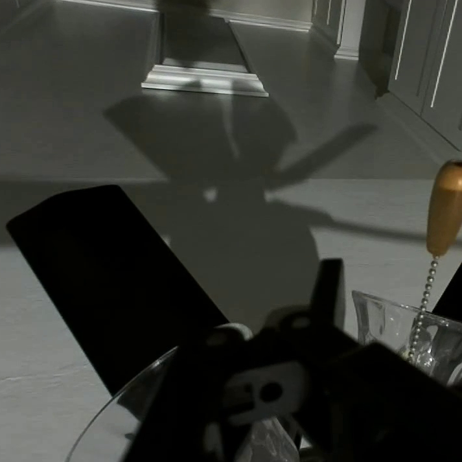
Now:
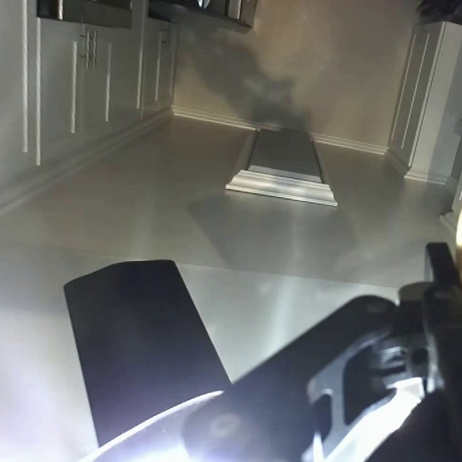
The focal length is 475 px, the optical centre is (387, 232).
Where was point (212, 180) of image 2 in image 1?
[124, 79]
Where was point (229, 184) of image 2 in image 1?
[144, 83]
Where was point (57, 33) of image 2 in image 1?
out of view
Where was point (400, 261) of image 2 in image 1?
[344, 150]
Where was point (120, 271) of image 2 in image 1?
[64, 203]
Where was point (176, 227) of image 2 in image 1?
[98, 138]
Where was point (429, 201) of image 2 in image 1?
[364, 83]
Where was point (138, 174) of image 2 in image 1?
[35, 79]
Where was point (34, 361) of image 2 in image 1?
out of view
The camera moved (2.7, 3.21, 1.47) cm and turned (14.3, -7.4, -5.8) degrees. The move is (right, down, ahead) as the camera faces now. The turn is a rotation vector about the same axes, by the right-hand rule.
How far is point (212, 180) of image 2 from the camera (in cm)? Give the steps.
Match in image 1: (124, 79)
Lens distortion: small
Corrected for the turn = (124, 79) rotated by (-14.3, 7.4, 5.8) degrees = (219, 187)
Parallax in x = 219 − 212 = 7 px, too small to triangulate
Depth ≈ 228.5 cm
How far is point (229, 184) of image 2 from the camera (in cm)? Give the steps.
Match in image 1: (144, 83)
Lens distortion: small
Corrected for the turn = (144, 83) rotated by (-14.3, 7.4, 5.8) degrees = (235, 192)
Parallax in y = 192 − 184 = 8 px, too small to triangulate
Depth ≈ 216.1 cm
